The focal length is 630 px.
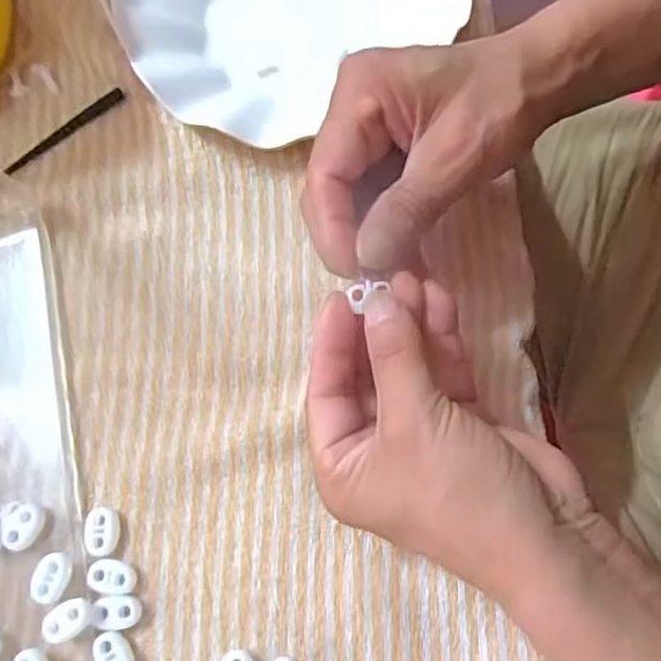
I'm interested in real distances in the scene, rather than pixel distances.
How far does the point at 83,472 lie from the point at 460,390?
0.187 metres

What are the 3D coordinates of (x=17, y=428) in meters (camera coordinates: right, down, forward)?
(-0.153, 0.051, 0.325)

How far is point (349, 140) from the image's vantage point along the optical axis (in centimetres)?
25.9

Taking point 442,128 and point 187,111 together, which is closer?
point 442,128

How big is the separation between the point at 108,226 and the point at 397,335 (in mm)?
190

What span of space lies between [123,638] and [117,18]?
32.0cm

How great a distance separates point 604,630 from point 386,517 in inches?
3.28

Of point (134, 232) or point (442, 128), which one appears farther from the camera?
point (134, 232)

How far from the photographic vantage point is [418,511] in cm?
21.5

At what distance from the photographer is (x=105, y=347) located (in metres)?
0.339

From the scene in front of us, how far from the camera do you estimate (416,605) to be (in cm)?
27.6

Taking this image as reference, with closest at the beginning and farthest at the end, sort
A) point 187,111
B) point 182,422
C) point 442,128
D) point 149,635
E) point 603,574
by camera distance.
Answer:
point 603,574
point 442,128
point 149,635
point 182,422
point 187,111

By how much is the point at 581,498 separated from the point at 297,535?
13.5cm

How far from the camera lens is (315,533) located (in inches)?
11.53

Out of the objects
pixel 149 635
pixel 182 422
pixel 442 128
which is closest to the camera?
pixel 442 128

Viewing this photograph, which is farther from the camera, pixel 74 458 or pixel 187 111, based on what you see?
pixel 187 111

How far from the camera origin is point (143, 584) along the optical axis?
292 mm

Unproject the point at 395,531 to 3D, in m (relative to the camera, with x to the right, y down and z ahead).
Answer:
(0.024, 0.075, 0.226)

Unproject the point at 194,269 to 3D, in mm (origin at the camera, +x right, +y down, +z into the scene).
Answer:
(-69, -29, 345)

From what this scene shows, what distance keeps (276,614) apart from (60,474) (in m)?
0.125

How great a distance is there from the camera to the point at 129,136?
375 millimetres

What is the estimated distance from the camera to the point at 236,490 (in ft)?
0.996

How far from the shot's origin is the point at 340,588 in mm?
283
